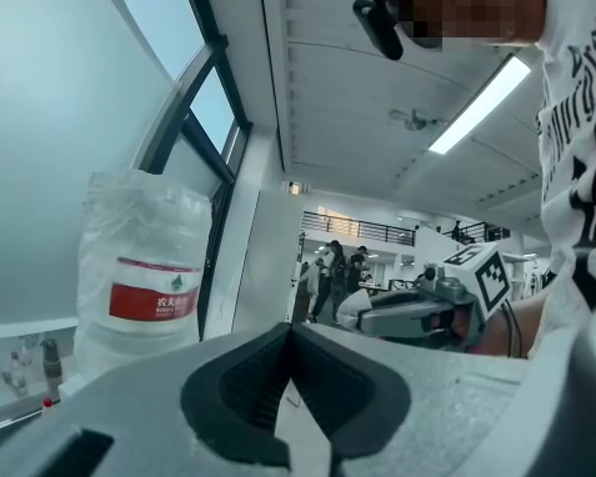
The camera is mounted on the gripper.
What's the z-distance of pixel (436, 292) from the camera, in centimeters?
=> The depth is 20.5 centimeters.
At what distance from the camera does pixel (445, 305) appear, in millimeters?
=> Its depth is about 175 millimeters.
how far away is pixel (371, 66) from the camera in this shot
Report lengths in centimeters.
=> Estimated at 121.2 centimeters.
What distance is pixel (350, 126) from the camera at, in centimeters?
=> 201.6 centimeters or so.
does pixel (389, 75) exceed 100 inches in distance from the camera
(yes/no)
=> No
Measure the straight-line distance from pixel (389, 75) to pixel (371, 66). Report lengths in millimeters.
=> About 177 millimeters apart.
